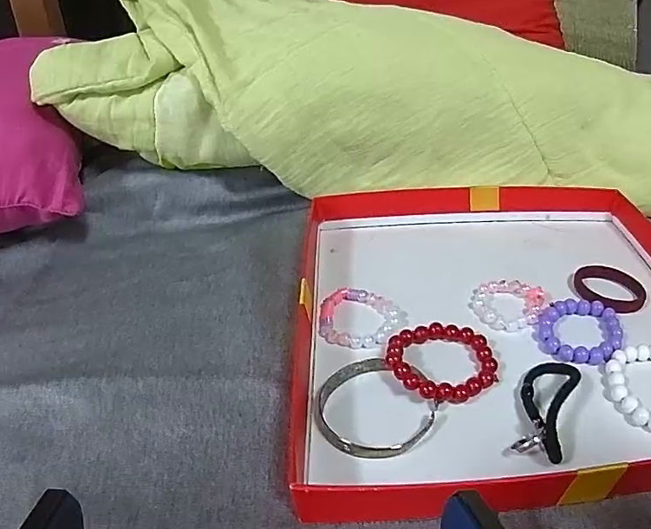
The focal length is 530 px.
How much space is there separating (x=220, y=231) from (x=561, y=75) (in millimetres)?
346

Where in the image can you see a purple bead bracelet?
(579, 329)

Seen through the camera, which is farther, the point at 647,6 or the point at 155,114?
the point at 647,6

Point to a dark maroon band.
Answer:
(607, 290)

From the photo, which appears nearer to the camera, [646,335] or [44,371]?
[646,335]

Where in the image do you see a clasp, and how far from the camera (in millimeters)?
(548, 410), 237 millimeters

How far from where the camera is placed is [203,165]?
1.586 feet

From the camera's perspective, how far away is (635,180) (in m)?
0.423

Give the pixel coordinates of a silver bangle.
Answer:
(367,413)

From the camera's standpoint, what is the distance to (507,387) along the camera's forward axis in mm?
272

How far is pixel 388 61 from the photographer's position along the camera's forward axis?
1.392 ft

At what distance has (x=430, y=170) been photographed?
1.475 ft

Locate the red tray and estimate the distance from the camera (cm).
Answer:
(518, 492), 20.4 cm

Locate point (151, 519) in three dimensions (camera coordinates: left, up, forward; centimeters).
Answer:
(8.1, -11.9, 22.0)

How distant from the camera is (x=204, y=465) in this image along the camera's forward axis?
9.73 inches

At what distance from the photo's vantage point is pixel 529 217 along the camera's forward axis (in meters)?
0.421

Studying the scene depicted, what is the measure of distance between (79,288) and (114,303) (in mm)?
57

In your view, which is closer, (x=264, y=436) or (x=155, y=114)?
(x=264, y=436)

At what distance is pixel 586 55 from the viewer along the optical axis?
91.5 centimetres

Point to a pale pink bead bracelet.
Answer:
(358,318)

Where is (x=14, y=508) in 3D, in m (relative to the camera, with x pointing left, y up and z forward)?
(0.163, -0.125, 0.223)

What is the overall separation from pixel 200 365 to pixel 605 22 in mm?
1013

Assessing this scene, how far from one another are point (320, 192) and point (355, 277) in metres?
0.122
